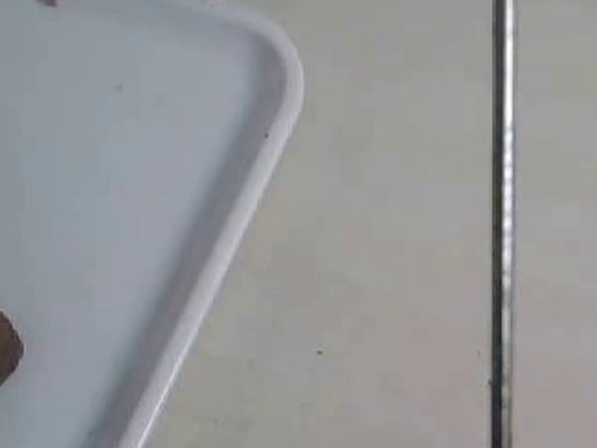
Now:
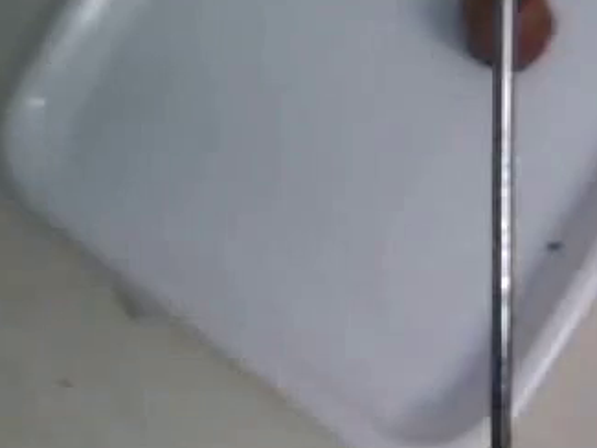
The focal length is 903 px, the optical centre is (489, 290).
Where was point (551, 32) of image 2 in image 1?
[18, 355]
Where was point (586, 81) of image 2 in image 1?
[55, 394]
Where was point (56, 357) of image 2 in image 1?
out of view
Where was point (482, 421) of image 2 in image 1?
out of view
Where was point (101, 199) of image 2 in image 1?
out of view
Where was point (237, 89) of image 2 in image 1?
out of view
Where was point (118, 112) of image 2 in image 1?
out of view
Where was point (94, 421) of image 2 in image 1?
out of view
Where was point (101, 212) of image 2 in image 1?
out of view
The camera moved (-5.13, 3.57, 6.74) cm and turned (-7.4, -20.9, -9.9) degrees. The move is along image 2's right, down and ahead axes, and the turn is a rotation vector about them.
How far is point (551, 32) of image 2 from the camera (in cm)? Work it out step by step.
Same point in image 1: (18, 355)
Lens distortion: small
Without the rotation = (18, 355) rotated by (7.4, 20.9, 9.9) degrees = (388, 190)
Disparity in x = 388 - 551 = -163 px
Pixels from centre = 388 - 489 = -101 px
Depth = (focal length × move right - pixels from centre × move ahead) / disparity = (903 × (-5.13) - (-101) × 6.74) / (-163) = (-4632.39 - (-680.74)) / (-163) = -3951.65 / (-163) = 24.2 cm
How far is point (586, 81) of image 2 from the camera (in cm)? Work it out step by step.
Same point in image 1: (55, 394)
Lens distortion: small
Without the rotation = (55, 394) rotated by (7.4, 20.9, 9.9) degrees = (413, 230)
Disparity in x = 413 - 586 = -173 px
Pixels from centre = 413 - 489 = -76 px
Depth = (focal length × move right - pixels from centre × move ahead) / disparity = (903 × (-5.13) - (-76) × 6.74) / (-173) = (-4632.39 - (-512.24)) / (-173) = -4120.15 / (-173) = 23.8 cm
